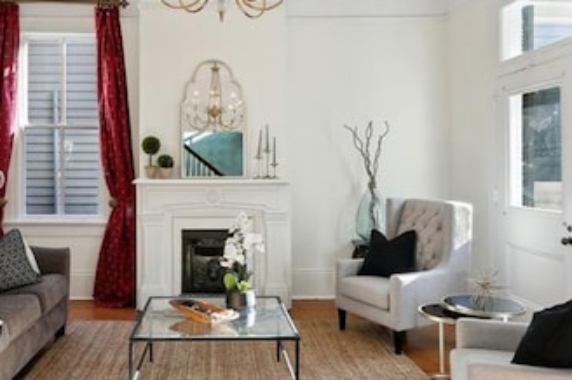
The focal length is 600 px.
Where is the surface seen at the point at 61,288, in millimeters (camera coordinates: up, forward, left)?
(-694, 4134, 1580)

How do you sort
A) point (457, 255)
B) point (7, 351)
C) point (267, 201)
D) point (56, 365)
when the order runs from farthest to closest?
point (267, 201)
point (457, 255)
point (56, 365)
point (7, 351)

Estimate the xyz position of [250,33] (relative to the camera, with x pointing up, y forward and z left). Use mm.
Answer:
(1408, 5382, 331)

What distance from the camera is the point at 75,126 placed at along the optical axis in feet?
18.3

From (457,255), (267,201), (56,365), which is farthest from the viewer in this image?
(267,201)

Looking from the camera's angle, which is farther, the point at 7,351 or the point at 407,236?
the point at 407,236

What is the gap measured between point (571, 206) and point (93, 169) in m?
4.00

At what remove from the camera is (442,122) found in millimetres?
6016

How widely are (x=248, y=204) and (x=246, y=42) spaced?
1.46 m

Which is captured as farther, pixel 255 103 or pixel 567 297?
pixel 255 103

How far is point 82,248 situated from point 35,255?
132 cm

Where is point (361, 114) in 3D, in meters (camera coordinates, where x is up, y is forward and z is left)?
(0.74, 5.90, -0.71)

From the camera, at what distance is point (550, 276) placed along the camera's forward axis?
438 cm

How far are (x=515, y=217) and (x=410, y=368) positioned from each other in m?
1.64

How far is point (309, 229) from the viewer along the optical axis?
19.2ft

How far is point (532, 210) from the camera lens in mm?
4591

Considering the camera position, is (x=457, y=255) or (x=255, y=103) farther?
(x=255, y=103)

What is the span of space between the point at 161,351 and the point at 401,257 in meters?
1.86

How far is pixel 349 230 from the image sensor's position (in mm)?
5883

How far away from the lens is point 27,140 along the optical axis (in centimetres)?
557

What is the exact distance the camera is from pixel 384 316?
13.9 feet

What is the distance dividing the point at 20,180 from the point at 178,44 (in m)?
2.01

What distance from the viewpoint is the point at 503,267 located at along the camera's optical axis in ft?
16.5
